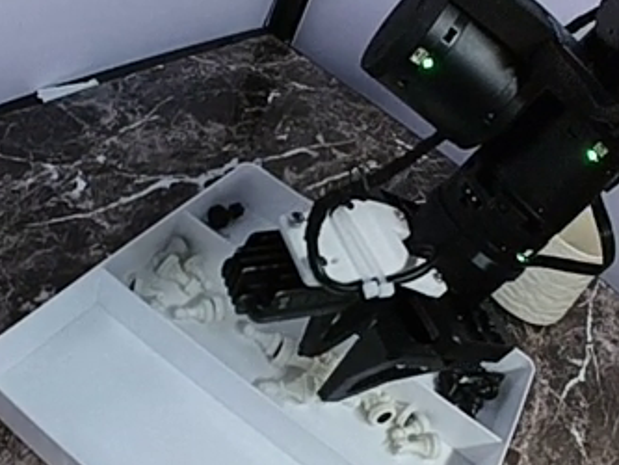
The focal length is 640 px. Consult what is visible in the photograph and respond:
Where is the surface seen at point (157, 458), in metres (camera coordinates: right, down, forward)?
(-0.080, 0.122, 0.323)

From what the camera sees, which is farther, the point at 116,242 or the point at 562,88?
the point at 116,242

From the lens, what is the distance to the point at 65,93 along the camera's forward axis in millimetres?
530

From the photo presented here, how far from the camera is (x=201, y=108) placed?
0.574 metres

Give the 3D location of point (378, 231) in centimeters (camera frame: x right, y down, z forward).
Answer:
(3.1, 0.0, 28.6)

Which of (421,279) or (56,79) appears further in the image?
(56,79)

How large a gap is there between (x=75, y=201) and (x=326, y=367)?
0.692 feet

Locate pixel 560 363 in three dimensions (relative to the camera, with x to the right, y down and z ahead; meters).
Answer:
(0.215, 0.110, 0.510)

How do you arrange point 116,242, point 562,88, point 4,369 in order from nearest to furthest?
point 562,88 → point 4,369 → point 116,242

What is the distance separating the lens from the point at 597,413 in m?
0.482

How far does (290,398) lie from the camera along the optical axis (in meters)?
0.384

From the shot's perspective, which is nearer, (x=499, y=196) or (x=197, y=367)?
(x=499, y=196)

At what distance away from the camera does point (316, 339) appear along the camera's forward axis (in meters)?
0.362

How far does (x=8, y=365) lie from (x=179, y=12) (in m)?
0.442

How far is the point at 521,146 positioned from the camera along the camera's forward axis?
0.273 m

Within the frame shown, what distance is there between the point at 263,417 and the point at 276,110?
348mm

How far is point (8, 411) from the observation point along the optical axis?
0.956ft

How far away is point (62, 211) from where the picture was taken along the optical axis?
423 mm

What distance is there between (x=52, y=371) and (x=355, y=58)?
0.573m

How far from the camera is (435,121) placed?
266 millimetres

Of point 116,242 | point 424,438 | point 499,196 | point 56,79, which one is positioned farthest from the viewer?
point 56,79

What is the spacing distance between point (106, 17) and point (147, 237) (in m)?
0.271

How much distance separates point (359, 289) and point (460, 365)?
77mm
